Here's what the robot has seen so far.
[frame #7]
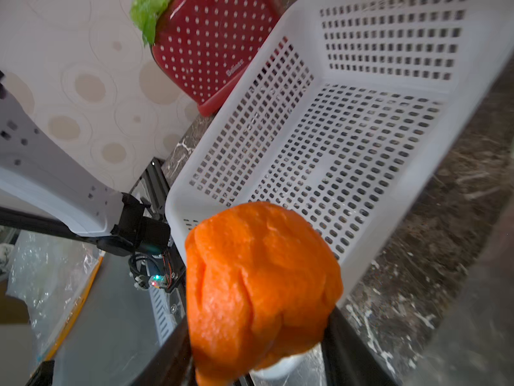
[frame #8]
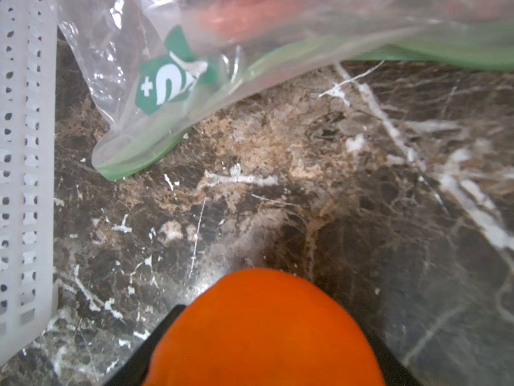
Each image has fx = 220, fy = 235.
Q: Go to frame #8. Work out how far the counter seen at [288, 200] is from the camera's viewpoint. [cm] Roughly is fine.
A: about 11 centimetres
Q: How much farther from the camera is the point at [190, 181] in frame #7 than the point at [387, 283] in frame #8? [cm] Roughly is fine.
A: 23 centimetres
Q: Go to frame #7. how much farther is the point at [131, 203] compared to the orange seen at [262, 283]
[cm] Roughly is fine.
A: about 30 centimetres
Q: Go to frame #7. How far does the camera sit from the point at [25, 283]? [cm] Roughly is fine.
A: about 76 centimetres
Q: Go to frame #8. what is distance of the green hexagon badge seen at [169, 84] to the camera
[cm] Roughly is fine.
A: about 12 centimetres
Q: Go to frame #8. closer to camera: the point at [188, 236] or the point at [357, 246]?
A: the point at [357, 246]
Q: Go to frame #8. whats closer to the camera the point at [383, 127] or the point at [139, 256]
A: the point at [383, 127]
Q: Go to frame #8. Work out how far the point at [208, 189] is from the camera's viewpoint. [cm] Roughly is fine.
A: about 12 centimetres
